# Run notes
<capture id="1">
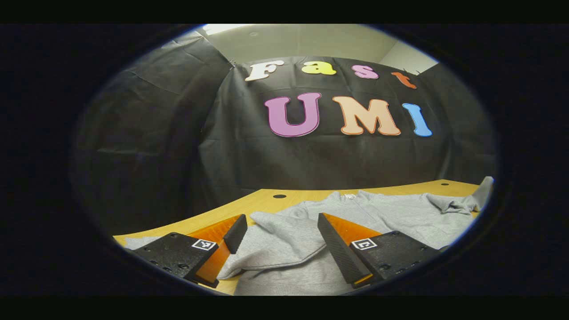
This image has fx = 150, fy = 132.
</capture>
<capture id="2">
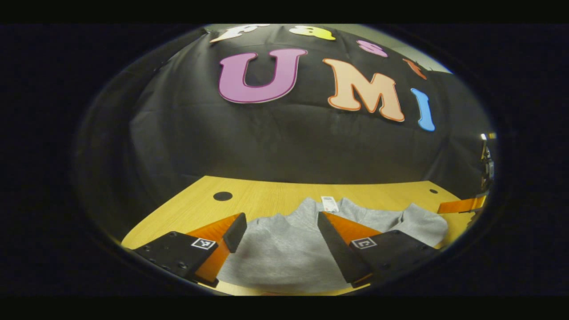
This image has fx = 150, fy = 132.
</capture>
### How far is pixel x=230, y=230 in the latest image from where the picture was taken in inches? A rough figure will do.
4

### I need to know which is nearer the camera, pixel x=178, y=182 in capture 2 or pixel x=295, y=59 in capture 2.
pixel x=295, y=59 in capture 2

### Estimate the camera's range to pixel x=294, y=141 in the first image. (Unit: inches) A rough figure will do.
28

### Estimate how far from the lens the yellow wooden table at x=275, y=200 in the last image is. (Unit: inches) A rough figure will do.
16

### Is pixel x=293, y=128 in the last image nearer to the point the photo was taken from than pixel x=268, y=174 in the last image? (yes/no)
yes

